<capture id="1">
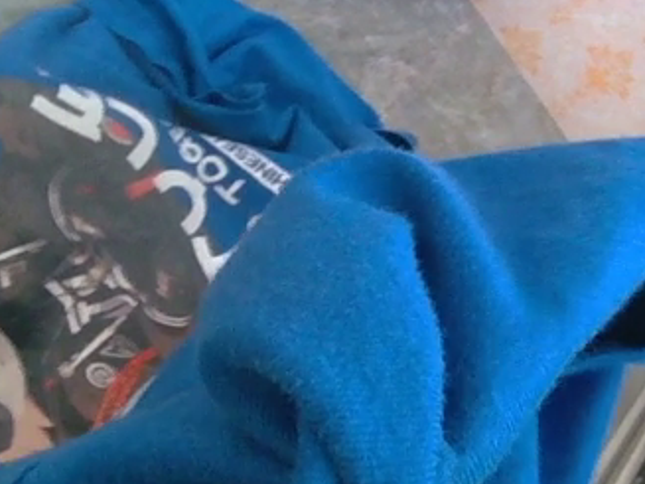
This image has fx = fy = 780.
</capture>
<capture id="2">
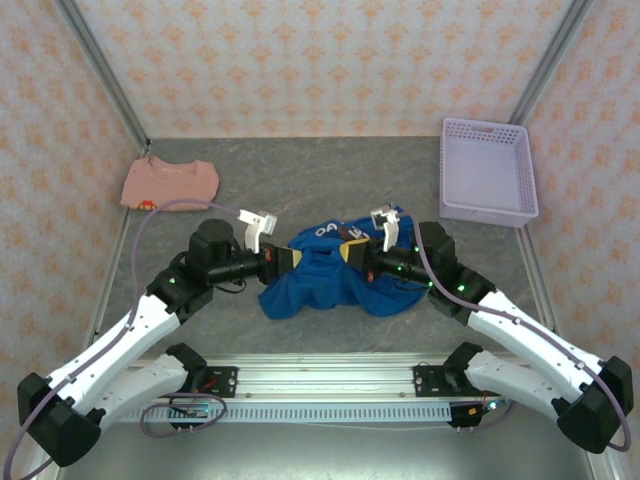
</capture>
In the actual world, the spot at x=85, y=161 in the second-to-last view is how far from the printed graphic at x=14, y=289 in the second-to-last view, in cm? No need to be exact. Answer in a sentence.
Between the spot at x=85, y=161 in the second-to-last view and the printed graphic at x=14, y=289 in the second-to-last view, the distance is 6 centimetres.
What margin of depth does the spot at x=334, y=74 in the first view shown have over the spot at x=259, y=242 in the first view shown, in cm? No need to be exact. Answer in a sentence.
Seen from the camera, the spot at x=334, y=74 in the first view shown lies further off than the spot at x=259, y=242 in the first view shown by about 42 centimetres.
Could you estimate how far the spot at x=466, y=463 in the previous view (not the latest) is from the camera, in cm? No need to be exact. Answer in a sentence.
The distance between the camera and the spot at x=466, y=463 in the previous view (not the latest) comes out to 7 centimetres.
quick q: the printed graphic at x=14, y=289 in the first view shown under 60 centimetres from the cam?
Yes.
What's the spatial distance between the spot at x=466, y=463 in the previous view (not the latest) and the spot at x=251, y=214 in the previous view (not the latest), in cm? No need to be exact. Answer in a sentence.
The direct distance between the spot at x=466, y=463 in the previous view (not the latest) and the spot at x=251, y=214 in the previous view (not the latest) works out to 33 centimetres.
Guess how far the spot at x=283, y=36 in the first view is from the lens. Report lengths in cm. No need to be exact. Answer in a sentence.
The range from the camera to the spot at x=283, y=36 in the first view is 48 centimetres.
